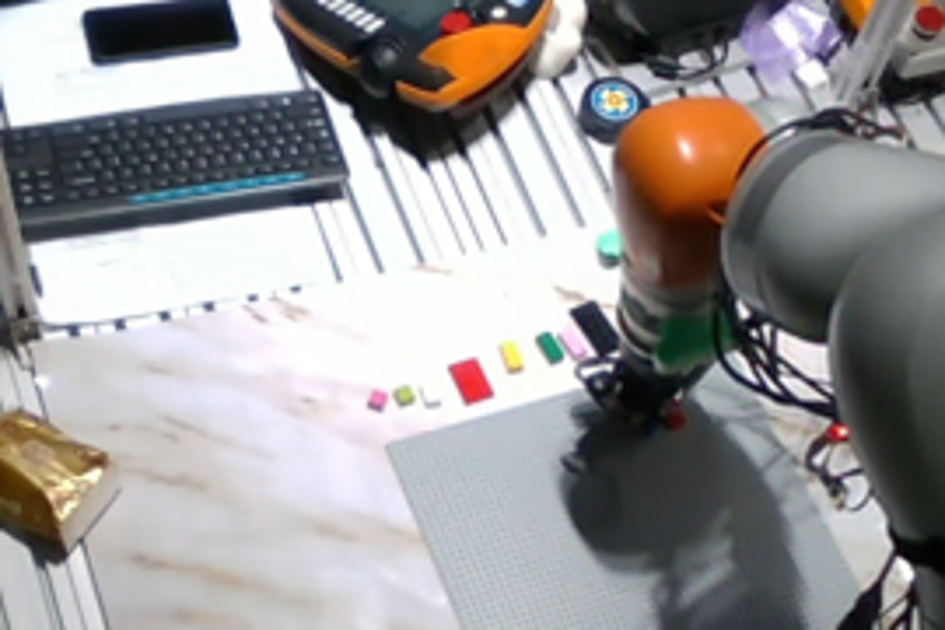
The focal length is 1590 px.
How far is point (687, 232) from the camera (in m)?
1.179
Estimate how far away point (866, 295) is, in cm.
84.9
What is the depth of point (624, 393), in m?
1.518
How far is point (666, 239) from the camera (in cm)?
119.1
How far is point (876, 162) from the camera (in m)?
0.987
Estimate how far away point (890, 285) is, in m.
0.838
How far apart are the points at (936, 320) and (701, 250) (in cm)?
39.9
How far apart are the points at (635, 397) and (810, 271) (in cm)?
50.8
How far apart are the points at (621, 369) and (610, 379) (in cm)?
1.4
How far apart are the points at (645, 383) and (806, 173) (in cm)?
47.5
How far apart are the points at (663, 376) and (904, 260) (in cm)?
59.0
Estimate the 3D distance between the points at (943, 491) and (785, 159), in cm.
28.7
